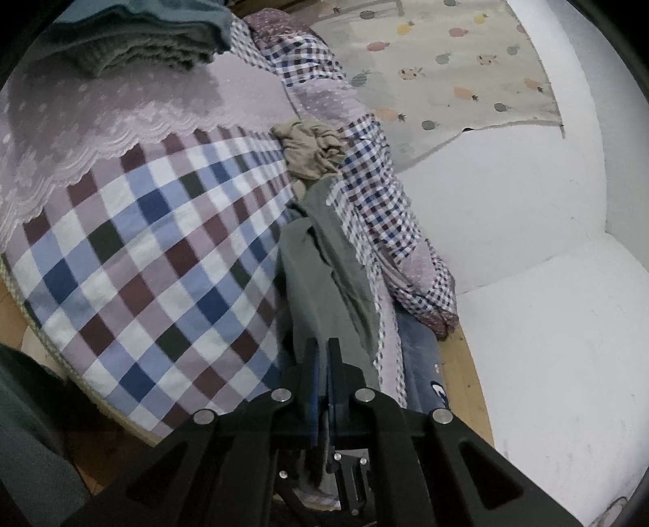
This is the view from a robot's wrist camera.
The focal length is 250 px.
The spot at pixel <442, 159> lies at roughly 1233 mm from the camera.
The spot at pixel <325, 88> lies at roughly 717 mm from the camera.
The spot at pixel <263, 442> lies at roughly 61 mm from the camera.
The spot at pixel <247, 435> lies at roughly 63 mm from the camera.
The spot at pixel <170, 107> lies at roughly 173 mm from the camera.
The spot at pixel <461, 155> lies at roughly 1191 mm from the camera.
